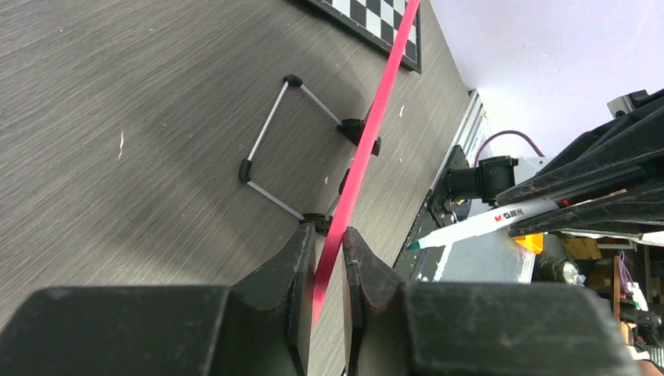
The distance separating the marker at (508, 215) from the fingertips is nine centimetres.
